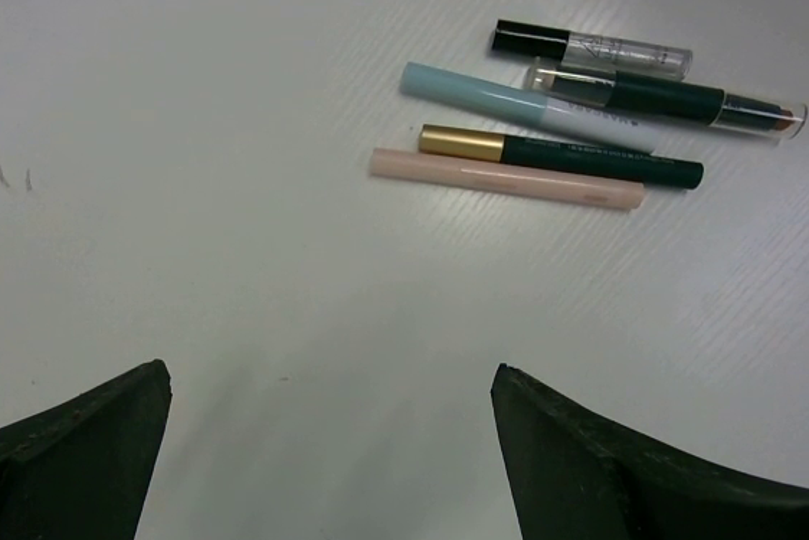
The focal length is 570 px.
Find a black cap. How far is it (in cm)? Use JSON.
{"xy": [514, 38], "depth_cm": 26.4}
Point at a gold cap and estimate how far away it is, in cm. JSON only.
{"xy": [462, 143], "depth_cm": 27.0}
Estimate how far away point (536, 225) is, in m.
0.278
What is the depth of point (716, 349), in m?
0.273
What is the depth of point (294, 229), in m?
0.294
